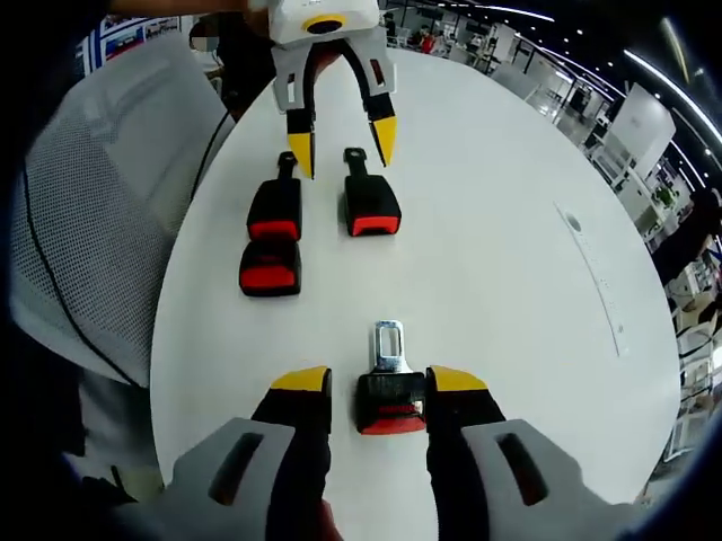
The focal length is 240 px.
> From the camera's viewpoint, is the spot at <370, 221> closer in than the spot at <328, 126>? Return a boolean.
True
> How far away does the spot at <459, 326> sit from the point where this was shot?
20.6 cm
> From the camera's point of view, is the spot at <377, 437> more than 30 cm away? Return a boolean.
False
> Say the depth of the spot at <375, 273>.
22.2 cm
